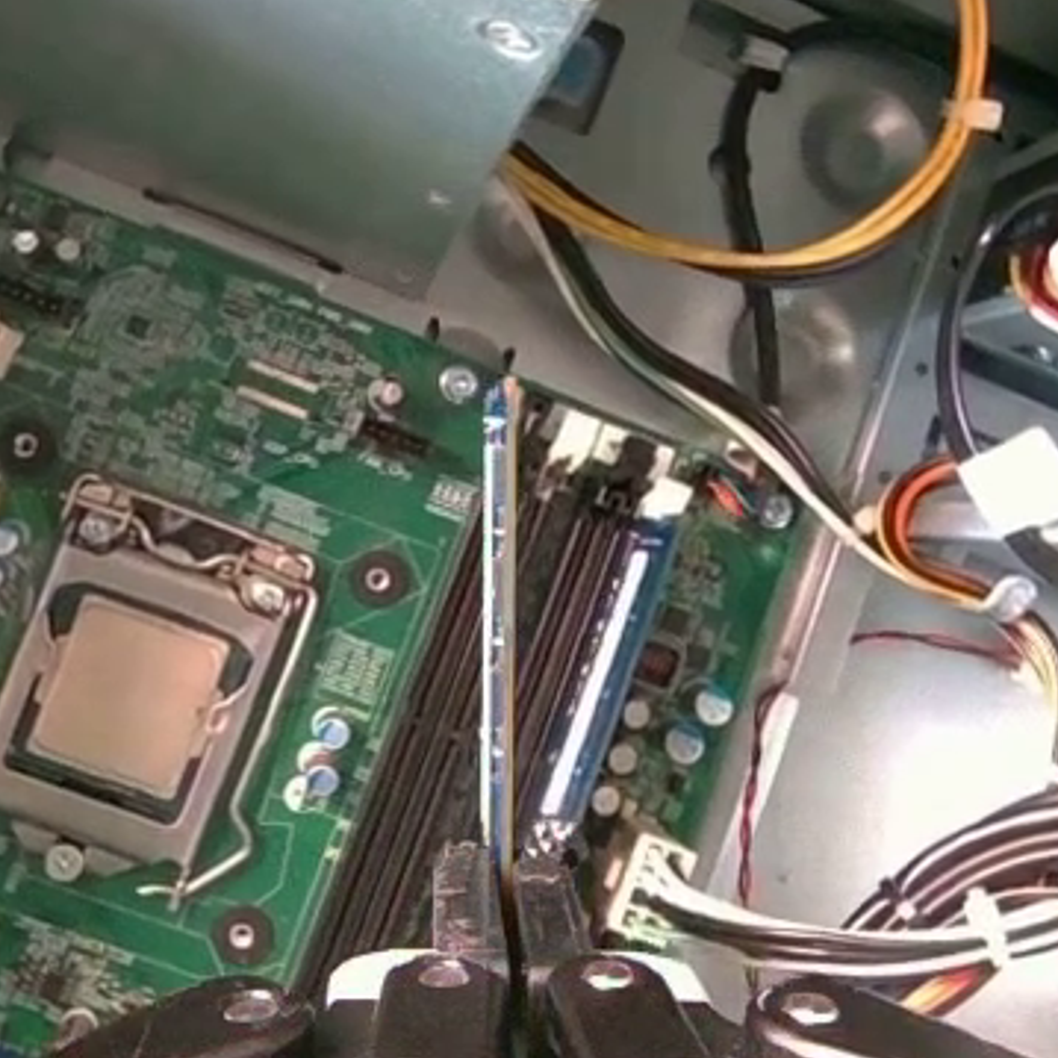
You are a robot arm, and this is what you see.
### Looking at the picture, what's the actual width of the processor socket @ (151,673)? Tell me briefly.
Something like 5.1 cm.

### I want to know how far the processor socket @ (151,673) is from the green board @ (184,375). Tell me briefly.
My estimate is 5.9 cm.

